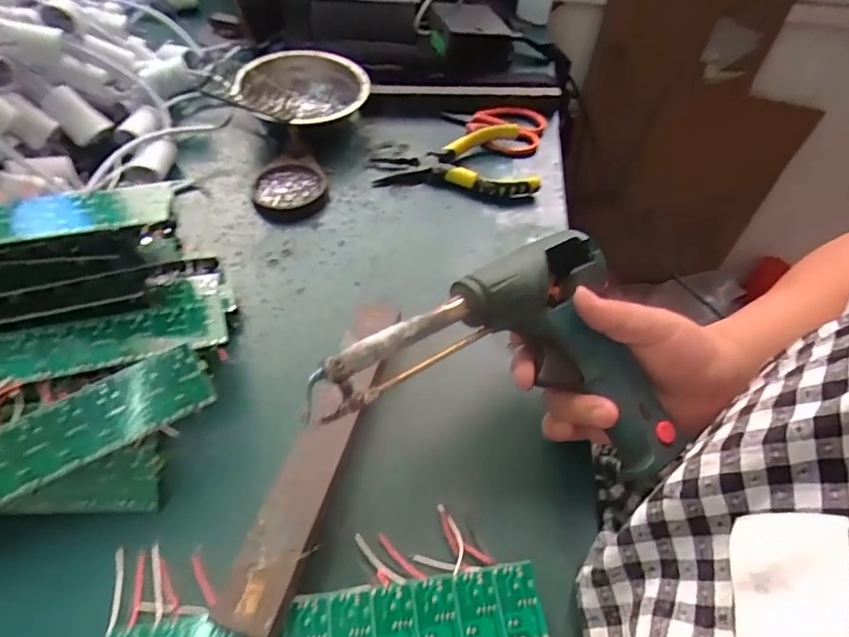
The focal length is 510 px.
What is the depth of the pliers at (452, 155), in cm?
48.5
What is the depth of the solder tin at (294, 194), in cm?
45.1
